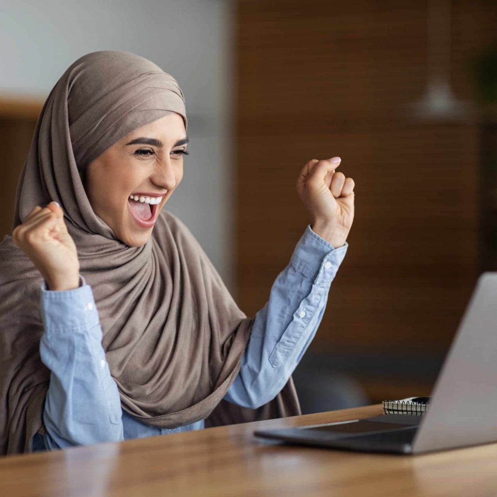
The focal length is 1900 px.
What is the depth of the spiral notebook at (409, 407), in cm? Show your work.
Endpoints: (382, 406), (428, 403)
Physical size ≈ 5.6 cm
Apparent size = √((428 - 382)² + (406 - 403)²) = 46 px
Distance = focal length × physical size / apparent size = 1900 × 5.6 / 46 = 231.3 cm
